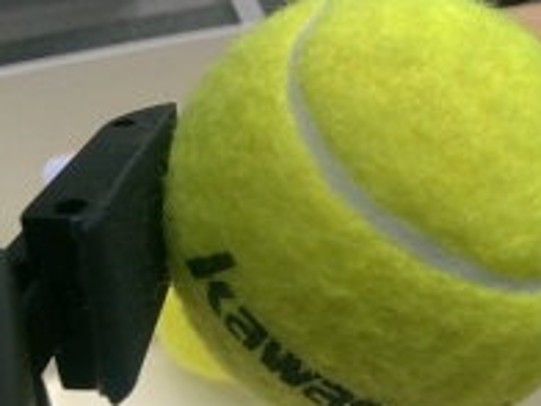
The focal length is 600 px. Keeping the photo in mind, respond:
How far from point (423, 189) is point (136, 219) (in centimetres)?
4.3

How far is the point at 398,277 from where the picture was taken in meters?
0.067

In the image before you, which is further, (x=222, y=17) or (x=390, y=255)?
(x=222, y=17)

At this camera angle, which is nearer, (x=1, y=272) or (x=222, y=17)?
(x=1, y=272)

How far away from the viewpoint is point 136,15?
162.2 centimetres

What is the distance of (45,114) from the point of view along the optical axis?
21.2cm

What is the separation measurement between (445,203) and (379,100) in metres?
0.014

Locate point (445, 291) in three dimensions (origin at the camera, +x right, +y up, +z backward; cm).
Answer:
(2.0, -1.0, -6.7)

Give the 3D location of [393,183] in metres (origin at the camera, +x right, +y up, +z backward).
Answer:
(0.014, 0.002, -0.067)

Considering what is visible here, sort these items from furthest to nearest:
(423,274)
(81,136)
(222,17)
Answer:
(222,17) → (81,136) → (423,274)

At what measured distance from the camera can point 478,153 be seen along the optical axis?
0.067 meters

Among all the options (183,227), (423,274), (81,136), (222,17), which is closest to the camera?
(423,274)

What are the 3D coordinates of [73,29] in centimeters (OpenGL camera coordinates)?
(-49.4, 44.3, -157.8)

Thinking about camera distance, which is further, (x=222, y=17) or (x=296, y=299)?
(x=222, y=17)

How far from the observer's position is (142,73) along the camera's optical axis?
211mm

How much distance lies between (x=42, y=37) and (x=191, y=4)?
392 mm

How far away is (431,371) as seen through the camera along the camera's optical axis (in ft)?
0.234

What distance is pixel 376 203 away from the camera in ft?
0.220

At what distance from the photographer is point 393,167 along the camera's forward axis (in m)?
0.067

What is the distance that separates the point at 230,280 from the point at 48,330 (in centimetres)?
2.4

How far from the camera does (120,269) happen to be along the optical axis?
8.3 centimetres

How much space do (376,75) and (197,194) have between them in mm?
30

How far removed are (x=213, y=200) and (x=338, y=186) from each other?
0.77 inches
